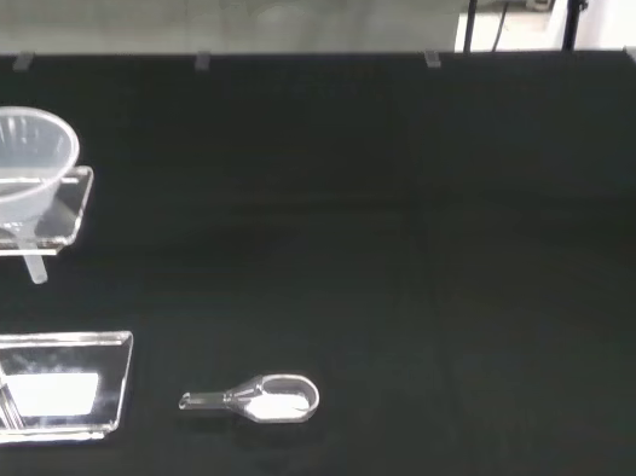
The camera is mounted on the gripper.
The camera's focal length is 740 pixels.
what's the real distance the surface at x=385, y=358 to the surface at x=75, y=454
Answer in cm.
25.0
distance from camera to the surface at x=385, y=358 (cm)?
61.4
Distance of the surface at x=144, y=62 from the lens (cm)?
97.5
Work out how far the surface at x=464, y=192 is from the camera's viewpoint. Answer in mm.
785
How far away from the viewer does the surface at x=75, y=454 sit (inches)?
21.2
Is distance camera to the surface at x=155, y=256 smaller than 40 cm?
No
